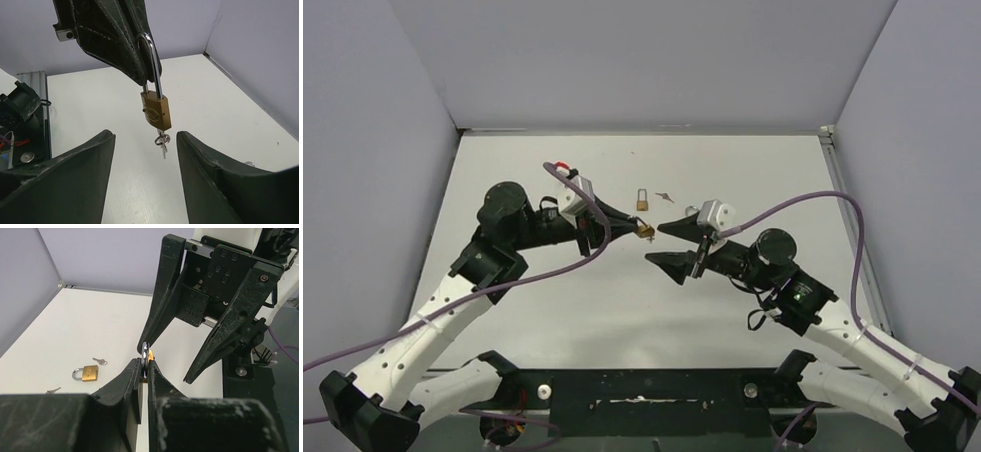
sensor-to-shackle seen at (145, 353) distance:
14.7 cm.
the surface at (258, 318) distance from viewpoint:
45.6 cm.
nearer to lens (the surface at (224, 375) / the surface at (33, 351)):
The surface at (224, 375).
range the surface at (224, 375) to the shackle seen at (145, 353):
44.3 cm.
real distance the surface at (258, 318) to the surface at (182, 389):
26.7 cm.
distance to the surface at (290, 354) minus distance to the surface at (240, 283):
38.2 cm.
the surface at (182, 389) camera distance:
50.2 cm.
